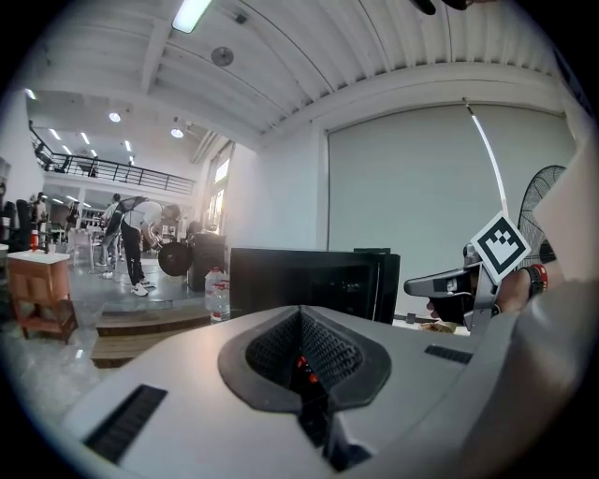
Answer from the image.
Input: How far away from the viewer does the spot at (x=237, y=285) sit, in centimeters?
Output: 23.9 centimeters.
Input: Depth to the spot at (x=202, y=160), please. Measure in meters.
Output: 5.061 meters.
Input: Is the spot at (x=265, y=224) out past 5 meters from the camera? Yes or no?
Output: No.
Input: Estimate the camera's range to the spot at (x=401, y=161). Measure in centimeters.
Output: 119.6 centimeters.
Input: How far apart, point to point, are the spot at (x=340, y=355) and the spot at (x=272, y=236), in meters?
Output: 1.952 meters.
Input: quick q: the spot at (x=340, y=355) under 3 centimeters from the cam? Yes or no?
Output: No.
